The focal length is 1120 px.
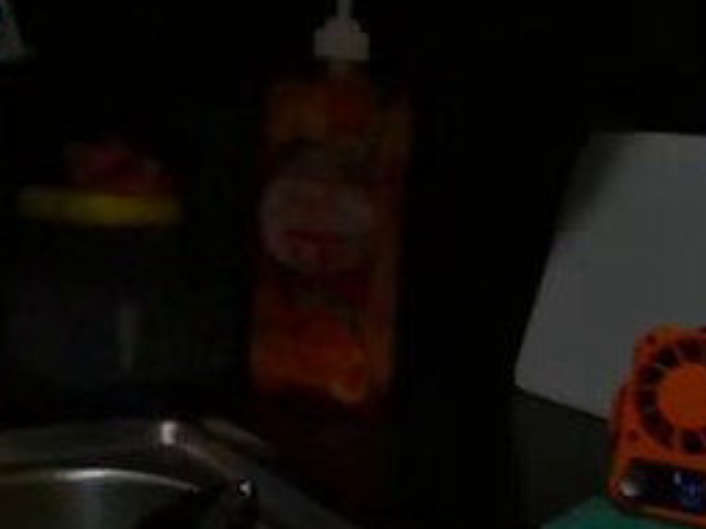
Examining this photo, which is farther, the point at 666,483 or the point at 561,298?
the point at 561,298

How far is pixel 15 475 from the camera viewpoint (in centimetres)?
65.8

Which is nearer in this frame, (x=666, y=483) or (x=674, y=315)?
(x=666, y=483)

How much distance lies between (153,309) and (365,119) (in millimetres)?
188

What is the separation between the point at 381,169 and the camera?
700 mm

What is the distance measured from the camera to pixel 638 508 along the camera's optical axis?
1.552ft

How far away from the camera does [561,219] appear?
793 millimetres

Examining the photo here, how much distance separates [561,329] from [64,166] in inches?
13.68

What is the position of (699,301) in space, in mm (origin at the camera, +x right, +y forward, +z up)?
(219, 688, -23)

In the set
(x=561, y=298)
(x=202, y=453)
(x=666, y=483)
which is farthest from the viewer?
(x=561, y=298)

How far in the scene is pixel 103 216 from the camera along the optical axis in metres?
0.71

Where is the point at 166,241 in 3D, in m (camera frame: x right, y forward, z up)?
(-0.119, 0.737, 0.014)

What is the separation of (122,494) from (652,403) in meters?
0.34

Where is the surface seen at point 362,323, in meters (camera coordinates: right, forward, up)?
(0.007, 0.711, -0.038)

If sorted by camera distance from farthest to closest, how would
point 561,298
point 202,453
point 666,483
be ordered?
point 561,298, point 202,453, point 666,483

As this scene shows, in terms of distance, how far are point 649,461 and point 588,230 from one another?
0.32 meters

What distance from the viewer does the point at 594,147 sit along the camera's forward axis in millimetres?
794

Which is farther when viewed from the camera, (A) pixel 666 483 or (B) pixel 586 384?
(B) pixel 586 384

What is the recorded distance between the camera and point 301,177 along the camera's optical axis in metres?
0.71

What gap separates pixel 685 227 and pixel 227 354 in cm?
32.1

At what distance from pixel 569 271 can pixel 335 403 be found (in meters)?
0.20

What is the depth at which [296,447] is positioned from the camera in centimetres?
65.0

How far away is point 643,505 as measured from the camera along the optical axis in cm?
47.2
